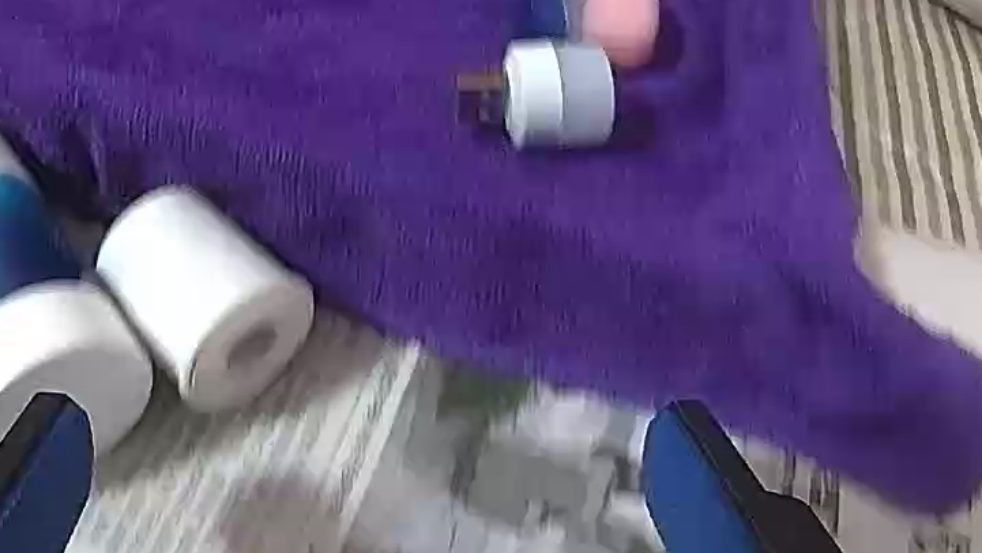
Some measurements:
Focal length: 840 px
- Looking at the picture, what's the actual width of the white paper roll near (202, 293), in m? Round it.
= 0.03
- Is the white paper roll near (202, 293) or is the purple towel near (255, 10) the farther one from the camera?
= purple towel
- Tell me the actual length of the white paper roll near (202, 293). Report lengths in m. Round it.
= 0.04
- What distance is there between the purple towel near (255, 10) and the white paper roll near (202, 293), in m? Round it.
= 0.11
